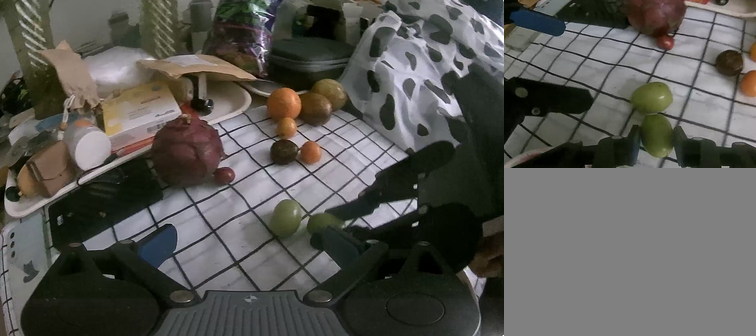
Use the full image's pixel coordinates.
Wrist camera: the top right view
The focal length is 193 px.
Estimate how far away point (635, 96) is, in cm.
18.0
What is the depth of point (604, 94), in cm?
20.5
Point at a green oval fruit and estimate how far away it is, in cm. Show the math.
Location: (657, 135)
Edges: (656, 113), (656, 157)
Size in pixels = 157 − 113 = 44 px
Actual size ≈ 3.4 cm
Distance = focal length × actual size ÷ size in pixels = 193 × 3.4 ÷ 44 = 14.9 cm
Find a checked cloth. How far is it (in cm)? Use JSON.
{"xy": [736, 123], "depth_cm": 17.4}
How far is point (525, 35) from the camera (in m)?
0.278
